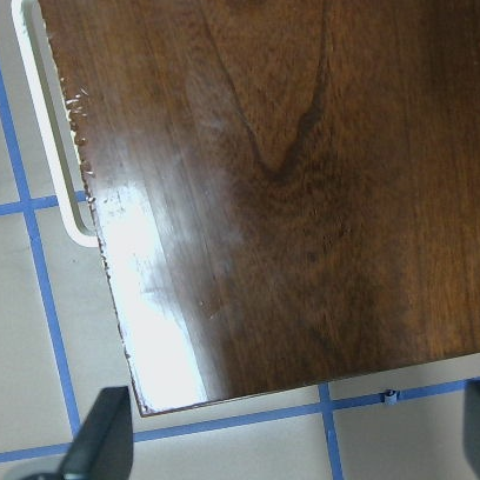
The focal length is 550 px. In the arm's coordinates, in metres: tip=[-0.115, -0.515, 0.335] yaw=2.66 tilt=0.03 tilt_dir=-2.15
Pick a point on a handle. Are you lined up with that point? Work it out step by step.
Handle: at (47, 115)
Going straight down, the gripper lands at: (276, 287)
Offset right in the picture ≈ -0.137 m
Offset up in the picture ≈ 0.098 m
Picture right, in the arm's axes = (cos(yaw), sin(yaw)) = (cos(2.66), sin(2.66)) = (-0.886, 0.463)
Picture up, in the arm's axes = (-sin(yaw), cos(yaw)) = (-0.463, -0.886)
Move = offset right · picture right + offset up · picture up = -0.137 · (-0.886, 0.463) + 0.098 · (-0.463, -0.886) = (0.076, -0.150) m
Target = tip + move = (-0.115, -0.515) + (0.076, -0.150) = (-0.039, -0.665) m
Length of the move = √(0.076² + (-0.150)²) = 0.168 m
Lined up (within 0.02 m)? 0.168 ≥ 0.02, so no
